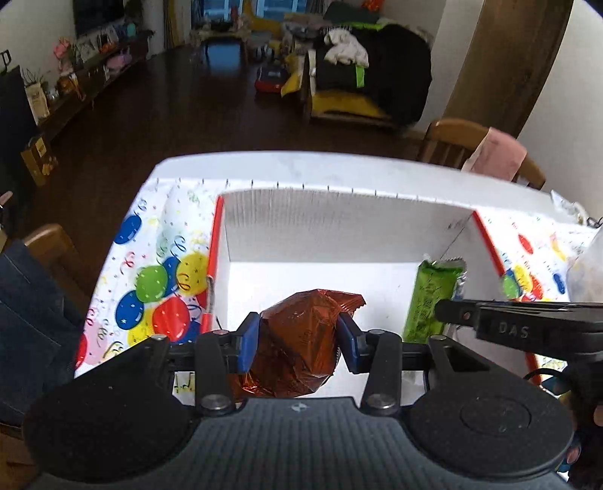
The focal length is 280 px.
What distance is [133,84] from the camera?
2.344 metres

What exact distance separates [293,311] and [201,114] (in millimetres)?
2220

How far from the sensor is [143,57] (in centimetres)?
276.5

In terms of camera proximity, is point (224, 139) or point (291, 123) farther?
point (291, 123)

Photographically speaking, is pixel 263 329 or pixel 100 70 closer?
pixel 263 329

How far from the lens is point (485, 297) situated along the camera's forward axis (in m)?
0.255

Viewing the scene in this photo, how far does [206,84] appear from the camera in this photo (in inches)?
90.23

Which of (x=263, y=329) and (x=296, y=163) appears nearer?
(x=263, y=329)

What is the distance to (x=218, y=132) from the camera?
1.766m

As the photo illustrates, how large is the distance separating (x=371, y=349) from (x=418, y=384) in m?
0.190

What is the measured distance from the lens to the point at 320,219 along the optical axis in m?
0.285

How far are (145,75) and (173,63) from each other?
45.9 centimetres

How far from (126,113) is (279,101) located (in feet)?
4.452

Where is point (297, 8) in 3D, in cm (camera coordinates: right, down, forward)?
(-1.2, -379.1, 318.6)

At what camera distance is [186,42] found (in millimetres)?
3238

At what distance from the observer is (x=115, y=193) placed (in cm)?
136.0

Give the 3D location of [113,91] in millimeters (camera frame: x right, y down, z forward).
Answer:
(-2047, -1772, 2250)

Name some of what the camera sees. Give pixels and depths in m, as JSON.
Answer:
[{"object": "white box", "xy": [340, 227], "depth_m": 0.295}, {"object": "pink cloth", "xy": [496, 153], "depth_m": 0.659}, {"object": "shiny orange-brown foil snack packet", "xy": [298, 340], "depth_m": 0.132}, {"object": "balloon-print cloth", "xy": [157, 286], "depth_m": 0.295}]
